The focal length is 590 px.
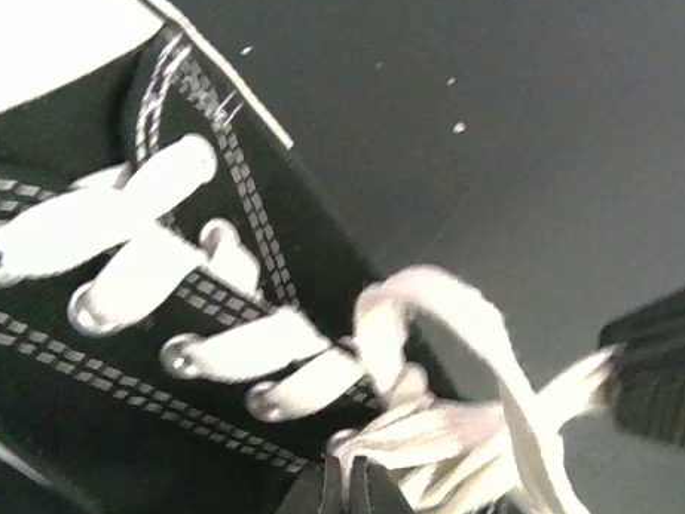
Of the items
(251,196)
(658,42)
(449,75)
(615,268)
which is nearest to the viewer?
(251,196)

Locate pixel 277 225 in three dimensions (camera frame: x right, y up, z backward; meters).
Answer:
(-0.014, 0.007, -0.127)

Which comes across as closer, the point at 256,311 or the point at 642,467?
the point at 256,311

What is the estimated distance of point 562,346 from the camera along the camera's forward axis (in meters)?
0.211

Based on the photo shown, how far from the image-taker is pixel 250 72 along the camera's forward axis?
0.544ft

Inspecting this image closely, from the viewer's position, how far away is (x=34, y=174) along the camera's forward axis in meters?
0.090

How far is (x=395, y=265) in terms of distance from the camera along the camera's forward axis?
0.178m

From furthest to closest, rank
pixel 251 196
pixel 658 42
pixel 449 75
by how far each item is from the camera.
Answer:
pixel 658 42 → pixel 449 75 → pixel 251 196

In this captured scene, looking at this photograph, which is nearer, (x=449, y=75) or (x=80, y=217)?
(x=80, y=217)

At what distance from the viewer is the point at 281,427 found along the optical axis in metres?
0.106

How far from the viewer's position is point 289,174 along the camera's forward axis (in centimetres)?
13.3

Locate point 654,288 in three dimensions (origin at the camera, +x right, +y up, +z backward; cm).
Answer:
(13.6, -1.4, -25.2)

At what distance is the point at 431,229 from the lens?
189 mm

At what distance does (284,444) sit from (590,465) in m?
0.145

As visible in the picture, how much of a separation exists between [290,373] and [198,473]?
0.082ft

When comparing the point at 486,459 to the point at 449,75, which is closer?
the point at 486,459

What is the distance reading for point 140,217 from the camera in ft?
0.311

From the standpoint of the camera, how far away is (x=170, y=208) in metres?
0.104

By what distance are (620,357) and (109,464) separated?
8.5 centimetres

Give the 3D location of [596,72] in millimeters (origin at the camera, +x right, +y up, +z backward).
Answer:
(113, 82, -264)

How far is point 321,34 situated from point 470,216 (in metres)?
0.076

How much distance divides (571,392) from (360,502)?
0.040 m

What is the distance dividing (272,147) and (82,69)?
4.2 cm
